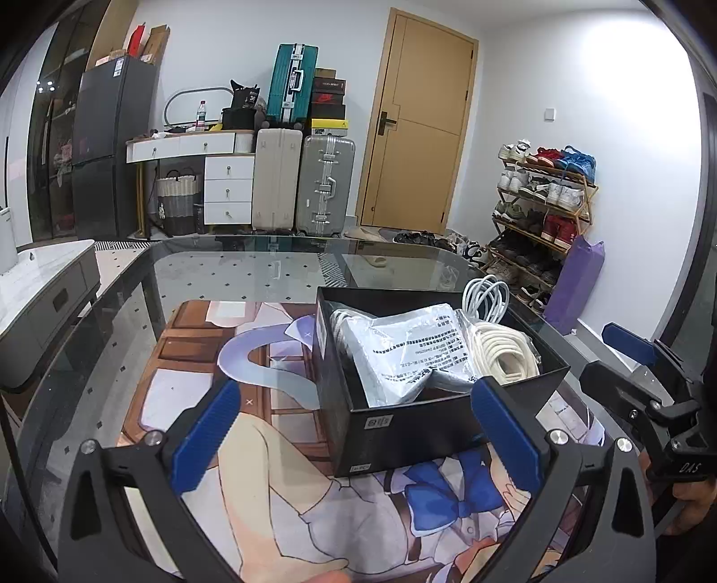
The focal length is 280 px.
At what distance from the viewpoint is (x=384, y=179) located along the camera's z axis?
2.282m

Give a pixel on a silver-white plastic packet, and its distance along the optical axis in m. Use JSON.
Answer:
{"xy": [412, 349], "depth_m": 0.163}

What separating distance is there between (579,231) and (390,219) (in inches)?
67.17

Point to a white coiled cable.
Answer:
(485, 296)

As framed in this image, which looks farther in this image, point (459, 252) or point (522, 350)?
point (459, 252)

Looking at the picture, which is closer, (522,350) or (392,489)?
(392,489)

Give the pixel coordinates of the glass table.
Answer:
(251, 273)

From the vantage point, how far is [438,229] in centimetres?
266.8

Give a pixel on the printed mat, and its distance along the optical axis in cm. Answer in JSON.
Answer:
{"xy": [187, 381], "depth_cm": 18.9}

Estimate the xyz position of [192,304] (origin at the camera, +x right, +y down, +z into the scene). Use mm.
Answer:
(-193, 8, 282)

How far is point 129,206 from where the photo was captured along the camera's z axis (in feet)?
4.833

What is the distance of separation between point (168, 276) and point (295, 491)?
1.529 ft

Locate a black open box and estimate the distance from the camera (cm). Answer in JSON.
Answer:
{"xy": [403, 426], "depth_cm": 12.7}

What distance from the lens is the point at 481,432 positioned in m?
0.164

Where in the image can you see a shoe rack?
(542, 210)

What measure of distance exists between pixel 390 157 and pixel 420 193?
0.457m

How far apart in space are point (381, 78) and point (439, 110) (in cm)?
62.1

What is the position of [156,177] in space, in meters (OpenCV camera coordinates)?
(-1.585, -0.951, 1.586)

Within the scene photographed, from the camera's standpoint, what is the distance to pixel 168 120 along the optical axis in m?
1.435

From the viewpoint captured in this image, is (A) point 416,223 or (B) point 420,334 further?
(A) point 416,223

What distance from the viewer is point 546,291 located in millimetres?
1368

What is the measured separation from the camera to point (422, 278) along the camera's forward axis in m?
0.656

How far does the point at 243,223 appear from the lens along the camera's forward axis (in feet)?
5.754
